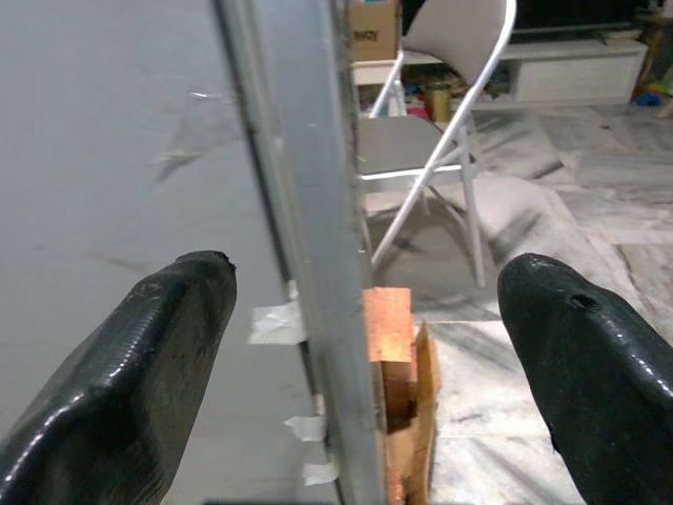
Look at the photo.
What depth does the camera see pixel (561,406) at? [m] I'd estimate 0.076 m.
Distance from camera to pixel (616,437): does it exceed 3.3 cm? Yes.
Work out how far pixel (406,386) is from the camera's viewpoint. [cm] It's about 83.5 cm away.
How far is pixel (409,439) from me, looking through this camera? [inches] Maybe 32.9 in.
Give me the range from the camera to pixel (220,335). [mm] It's about 97 mm away.
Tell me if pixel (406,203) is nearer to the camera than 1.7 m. Yes.
